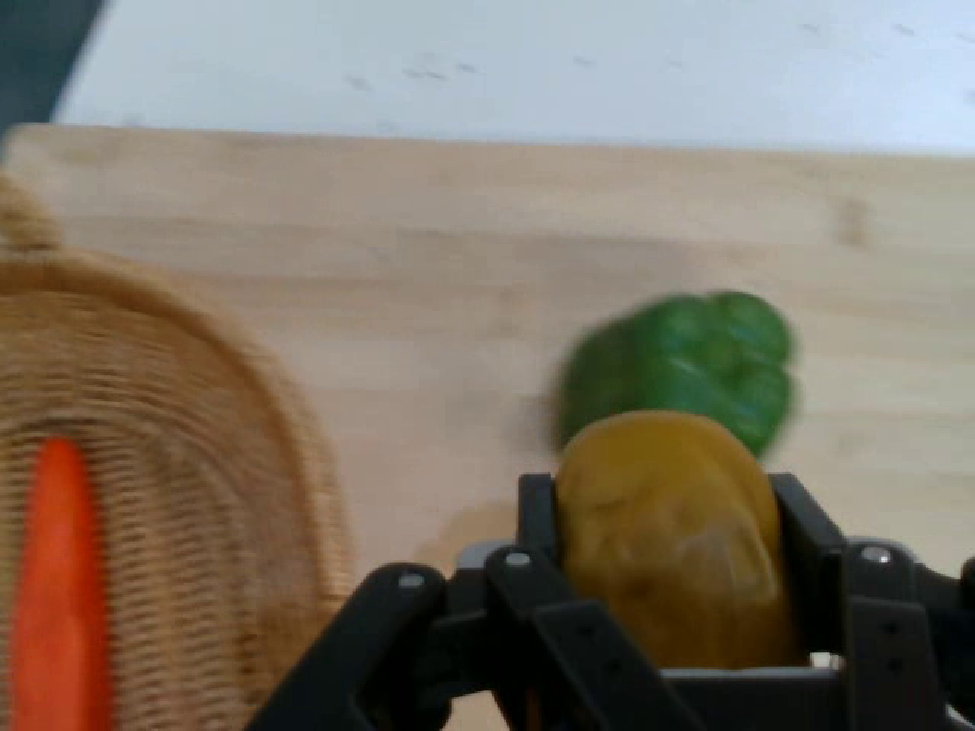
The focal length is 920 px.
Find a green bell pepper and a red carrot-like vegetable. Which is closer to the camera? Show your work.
Green bell pepper: at (684, 366), depth ≈ 29.1 cm
Red carrot-like vegetable: at (61, 594), depth ≈ 32.1 cm
Comparison: 29.1 < 32.1
Closer: green bell pepper
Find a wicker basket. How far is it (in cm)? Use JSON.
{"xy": [183, 459], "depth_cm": 35.5}
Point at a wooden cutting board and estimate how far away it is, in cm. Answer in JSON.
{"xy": [383, 242], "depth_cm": 39.9}
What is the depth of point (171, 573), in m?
0.341
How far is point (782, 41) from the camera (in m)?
0.428
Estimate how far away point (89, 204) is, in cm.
41.4
